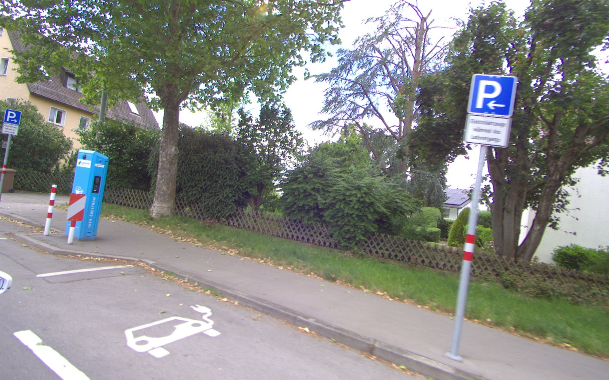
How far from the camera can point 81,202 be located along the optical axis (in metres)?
5.90

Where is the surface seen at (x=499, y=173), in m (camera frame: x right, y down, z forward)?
(5.72, -0.72, 9.26)

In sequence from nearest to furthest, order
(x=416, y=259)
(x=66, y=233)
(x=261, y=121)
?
(x=66, y=233)
(x=416, y=259)
(x=261, y=121)

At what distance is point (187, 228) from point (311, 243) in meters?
3.92

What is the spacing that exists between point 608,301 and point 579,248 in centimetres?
776

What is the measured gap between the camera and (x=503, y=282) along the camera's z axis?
8591mm

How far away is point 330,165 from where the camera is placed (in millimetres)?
11304

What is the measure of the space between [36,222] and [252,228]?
230 inches

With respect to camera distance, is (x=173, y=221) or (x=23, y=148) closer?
(x=173, y=221)

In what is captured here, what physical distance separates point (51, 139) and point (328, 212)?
52.5 feet

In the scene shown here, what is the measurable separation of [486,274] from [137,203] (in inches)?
492

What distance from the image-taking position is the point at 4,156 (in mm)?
14974

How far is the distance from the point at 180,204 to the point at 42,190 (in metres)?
10.7

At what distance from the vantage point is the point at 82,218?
5.96m

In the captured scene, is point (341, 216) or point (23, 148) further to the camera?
point (23, 148)

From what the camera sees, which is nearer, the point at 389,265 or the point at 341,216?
the point at 389,265

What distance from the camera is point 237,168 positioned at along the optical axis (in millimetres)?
11175

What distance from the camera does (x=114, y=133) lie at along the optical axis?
40.1 feet

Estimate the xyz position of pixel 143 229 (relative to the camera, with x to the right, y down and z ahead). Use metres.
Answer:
(-4.40, 0.81, 8.50)

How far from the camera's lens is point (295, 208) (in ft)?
34.3

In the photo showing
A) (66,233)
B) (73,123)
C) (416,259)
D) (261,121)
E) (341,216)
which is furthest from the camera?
(73,123)

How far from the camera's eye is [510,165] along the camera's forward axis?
8528mm

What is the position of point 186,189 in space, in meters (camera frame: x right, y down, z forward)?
(-4.47, -0.33, 11.69)
